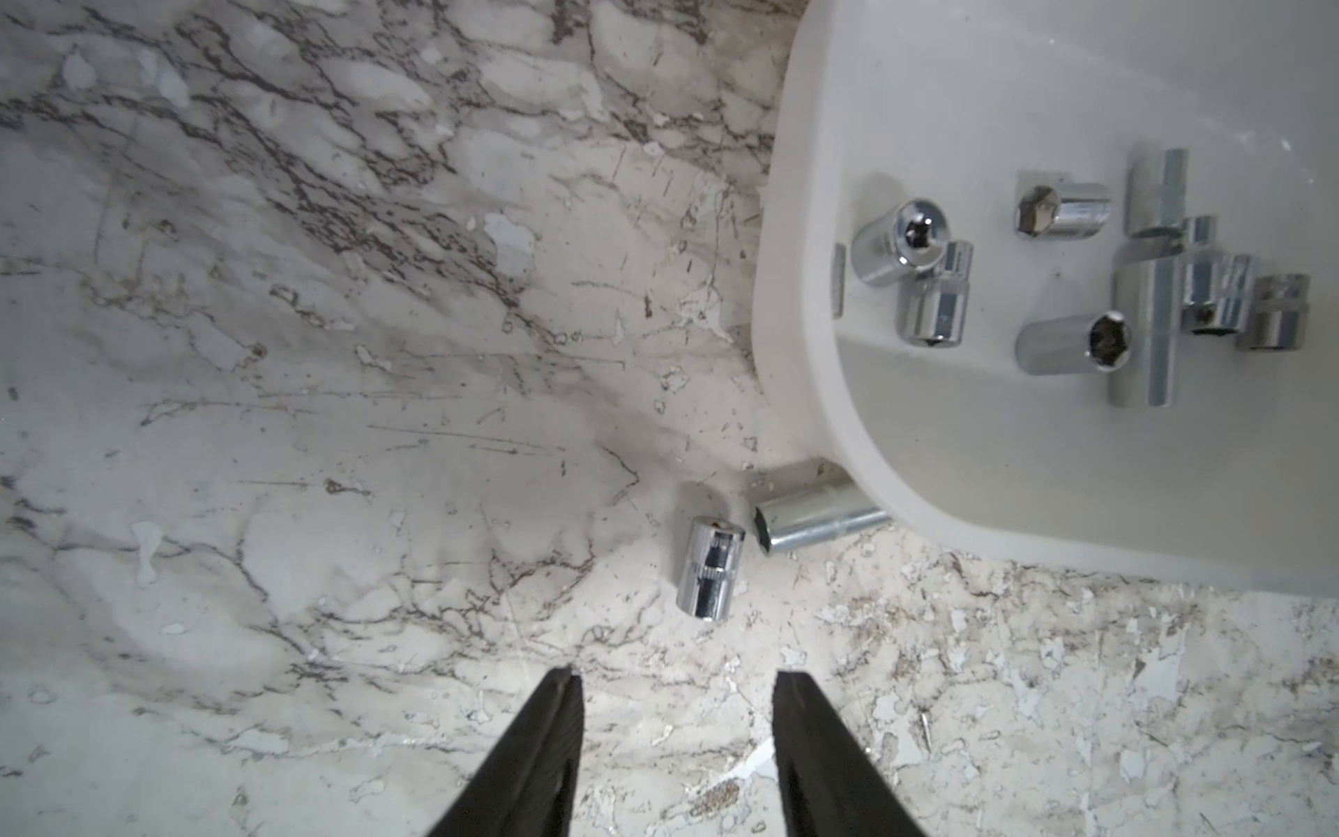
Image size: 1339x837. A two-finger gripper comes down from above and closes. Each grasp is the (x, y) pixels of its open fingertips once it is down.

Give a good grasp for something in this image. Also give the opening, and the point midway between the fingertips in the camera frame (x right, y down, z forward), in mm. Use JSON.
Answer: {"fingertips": [[1049, 285], [1050, 407]], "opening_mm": 39, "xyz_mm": [131, -26, 164]}

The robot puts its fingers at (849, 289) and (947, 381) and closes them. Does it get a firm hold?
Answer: No

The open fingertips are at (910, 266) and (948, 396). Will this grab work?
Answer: No

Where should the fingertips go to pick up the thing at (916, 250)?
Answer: [[866, 181], [909, 317]]

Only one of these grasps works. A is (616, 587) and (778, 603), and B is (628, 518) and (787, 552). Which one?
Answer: A

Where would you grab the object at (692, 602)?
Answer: [[681, 471], [729, 648]]

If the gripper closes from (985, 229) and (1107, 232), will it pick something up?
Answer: Yes

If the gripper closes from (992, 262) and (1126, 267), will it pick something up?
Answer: No

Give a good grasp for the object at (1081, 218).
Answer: [[1045, 278], [1050, 158]]

